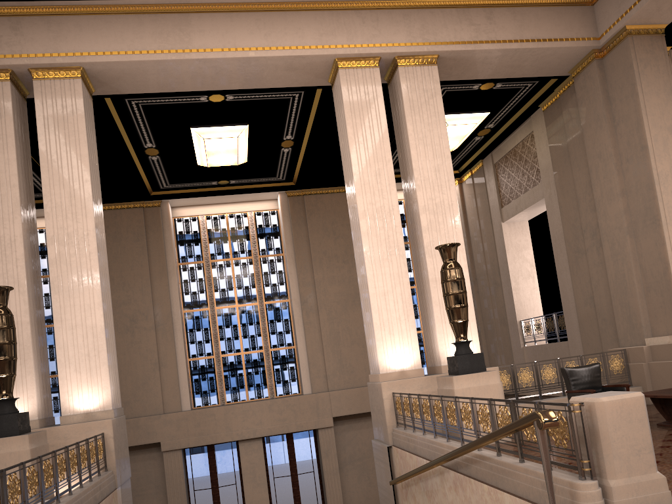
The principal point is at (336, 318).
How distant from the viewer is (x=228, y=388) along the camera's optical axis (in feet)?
52.3

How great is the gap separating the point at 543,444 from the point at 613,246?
785cm

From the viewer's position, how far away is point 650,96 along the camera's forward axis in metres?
9.72

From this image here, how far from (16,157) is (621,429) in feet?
28.8

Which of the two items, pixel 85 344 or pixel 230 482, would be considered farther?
pixel 230 482

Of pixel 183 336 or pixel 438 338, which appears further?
pixel 183 336

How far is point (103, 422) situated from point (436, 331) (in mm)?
5232

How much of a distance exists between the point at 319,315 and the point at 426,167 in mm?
6978

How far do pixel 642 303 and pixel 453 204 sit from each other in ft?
12.4

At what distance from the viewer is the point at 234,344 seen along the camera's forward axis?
16.1 metres

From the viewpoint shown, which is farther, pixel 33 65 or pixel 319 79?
pixel 319 79

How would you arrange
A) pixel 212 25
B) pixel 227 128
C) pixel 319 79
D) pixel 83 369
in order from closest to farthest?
pixel 83 369, pixel 212 25, pixel 319 79, pixel 227 128

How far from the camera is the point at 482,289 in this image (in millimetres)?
16458

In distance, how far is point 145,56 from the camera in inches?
352

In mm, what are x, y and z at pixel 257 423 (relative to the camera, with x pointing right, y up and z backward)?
(-2036, -2732, -15009)

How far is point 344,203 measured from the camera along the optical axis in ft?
53.8

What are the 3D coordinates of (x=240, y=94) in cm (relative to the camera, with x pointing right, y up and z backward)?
(-177, 415, -1069)

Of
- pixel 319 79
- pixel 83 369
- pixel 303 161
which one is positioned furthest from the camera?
pixel 303 161

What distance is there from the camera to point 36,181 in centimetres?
1354

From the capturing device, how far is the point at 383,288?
9339 mm

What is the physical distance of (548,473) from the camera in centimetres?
391

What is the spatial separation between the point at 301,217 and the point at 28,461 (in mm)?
11840

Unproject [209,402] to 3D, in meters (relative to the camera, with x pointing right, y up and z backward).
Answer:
(-3.47, -2.30, -15.82)
